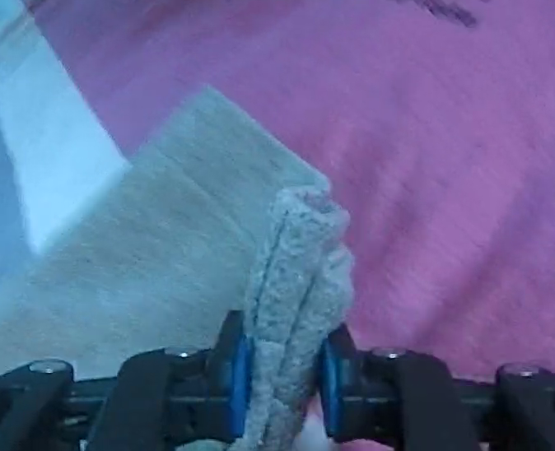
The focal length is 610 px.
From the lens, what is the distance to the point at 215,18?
13.24 inches

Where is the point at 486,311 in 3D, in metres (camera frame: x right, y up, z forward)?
(0.056, -0.024, 0.156)

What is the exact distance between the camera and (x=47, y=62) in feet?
1.479

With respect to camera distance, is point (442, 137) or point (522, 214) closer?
point (522, 214)

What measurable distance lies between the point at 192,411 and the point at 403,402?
3.2cm

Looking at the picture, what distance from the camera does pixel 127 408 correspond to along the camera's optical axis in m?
0.078

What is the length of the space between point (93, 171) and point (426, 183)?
7.16 inches

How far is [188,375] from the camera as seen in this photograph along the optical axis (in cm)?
9.5

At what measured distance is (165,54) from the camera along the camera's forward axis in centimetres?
34.2

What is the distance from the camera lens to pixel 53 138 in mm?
360

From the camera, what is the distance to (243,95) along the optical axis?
0.274m

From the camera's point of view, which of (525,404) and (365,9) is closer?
(525,404)

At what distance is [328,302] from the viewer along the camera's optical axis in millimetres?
123

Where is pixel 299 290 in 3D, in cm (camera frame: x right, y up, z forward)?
(0.4, -1.3, 12.4)

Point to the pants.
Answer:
[170, 232]

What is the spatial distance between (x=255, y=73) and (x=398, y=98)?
86 millimetres

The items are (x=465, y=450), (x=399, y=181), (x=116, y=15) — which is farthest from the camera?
(x=116, y=15)
